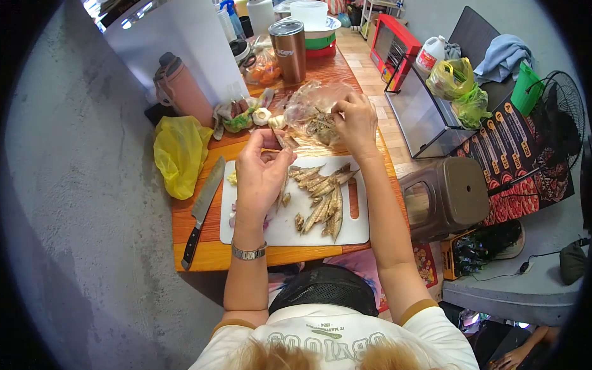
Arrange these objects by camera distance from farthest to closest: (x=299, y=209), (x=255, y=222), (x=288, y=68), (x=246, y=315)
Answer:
(x=288, y=68) > (x=299, y=209) > (x=246, y=315) > (x=255, y=222)

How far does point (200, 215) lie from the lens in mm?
418

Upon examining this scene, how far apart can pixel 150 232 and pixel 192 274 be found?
0.815 ft

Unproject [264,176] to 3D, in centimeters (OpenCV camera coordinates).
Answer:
(-4.3, -1.2, 26.6)

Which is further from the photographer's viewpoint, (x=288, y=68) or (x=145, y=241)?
(x=288, y=68)

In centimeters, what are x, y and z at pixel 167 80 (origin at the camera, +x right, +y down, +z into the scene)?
(-25.3, -20.4, 27.8)

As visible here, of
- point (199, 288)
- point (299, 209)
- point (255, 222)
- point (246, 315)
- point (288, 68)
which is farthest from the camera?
point (199, 288)

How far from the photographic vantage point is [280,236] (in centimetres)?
40.0

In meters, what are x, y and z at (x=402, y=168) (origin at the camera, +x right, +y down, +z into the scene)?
(0.702, -0.106, 1.146)

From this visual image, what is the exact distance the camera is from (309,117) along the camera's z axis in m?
0.47

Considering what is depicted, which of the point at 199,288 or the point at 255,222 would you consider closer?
the point at 255,222

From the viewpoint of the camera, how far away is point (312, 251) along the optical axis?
0.39m

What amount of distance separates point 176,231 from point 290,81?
51.5 centimetres

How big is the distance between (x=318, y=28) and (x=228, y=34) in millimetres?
307

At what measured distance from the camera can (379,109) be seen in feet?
4.24

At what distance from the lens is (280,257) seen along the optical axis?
1.305ft

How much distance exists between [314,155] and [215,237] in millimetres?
300

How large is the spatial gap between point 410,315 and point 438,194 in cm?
61.9

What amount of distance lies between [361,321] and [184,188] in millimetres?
460

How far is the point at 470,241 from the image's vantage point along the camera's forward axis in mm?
796

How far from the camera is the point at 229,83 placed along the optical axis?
41.1 cm

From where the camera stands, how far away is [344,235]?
0.38 m
